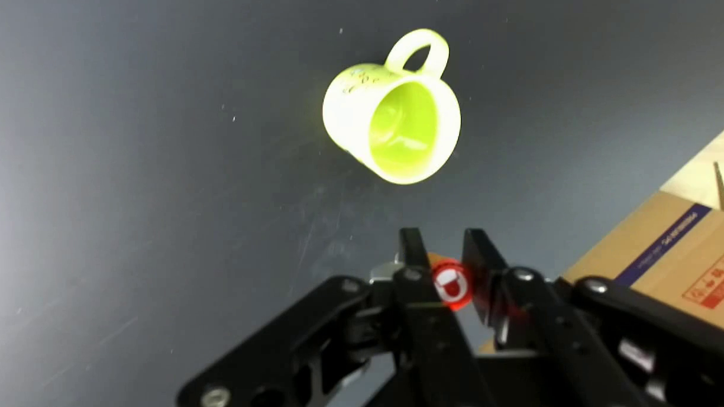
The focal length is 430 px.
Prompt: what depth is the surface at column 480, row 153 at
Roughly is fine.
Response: 20 inches

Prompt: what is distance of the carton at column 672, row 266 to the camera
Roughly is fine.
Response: 57 inches

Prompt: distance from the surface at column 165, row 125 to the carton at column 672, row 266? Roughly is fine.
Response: 65 inches

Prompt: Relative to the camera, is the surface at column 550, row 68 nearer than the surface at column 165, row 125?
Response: no

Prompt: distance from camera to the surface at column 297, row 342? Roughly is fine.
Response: 4 inches

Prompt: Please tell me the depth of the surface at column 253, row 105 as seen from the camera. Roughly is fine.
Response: 15 inches

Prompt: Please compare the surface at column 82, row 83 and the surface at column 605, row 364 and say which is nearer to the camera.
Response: the surface at column 605, row 364

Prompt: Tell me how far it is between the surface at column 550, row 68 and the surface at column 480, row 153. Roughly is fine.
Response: 5 inches

